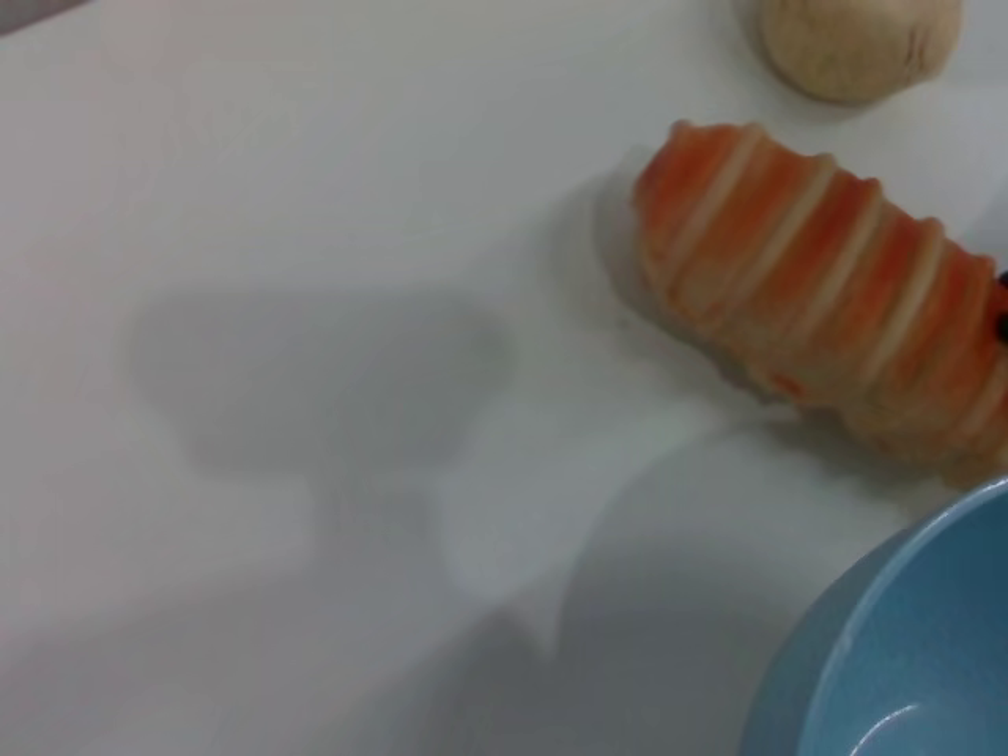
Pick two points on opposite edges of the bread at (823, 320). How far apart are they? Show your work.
True span ≈ 6.0 cm
Endpoints: (784, 402), (884, 197)
Span in pixels = √((884 − 784)² + (402 − 197)²) = 228 px
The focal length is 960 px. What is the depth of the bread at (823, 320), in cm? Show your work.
Distance from the camera = focal length × true span / span in pixels = 960 × 6.0 / 228 = 25.3 cm
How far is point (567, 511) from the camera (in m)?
0.266
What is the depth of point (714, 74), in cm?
32.5
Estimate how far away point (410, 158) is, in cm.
30.0
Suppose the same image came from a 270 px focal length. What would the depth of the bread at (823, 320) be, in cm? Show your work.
Distance from the camera = focal length × true span / span in pixels = 270 × 6.0 / 228 = 7.1 cm
